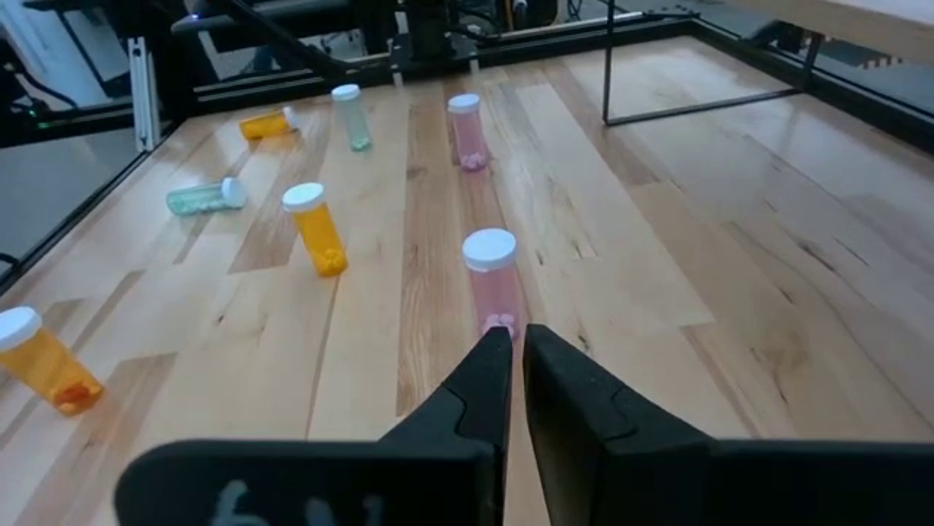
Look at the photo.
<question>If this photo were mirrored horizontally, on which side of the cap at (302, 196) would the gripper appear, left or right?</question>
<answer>left</answer>
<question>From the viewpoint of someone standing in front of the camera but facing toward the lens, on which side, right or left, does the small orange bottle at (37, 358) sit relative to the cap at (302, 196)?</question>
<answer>right</answer>
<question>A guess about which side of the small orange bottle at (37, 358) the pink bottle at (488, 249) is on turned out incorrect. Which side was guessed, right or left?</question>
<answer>left</answer>
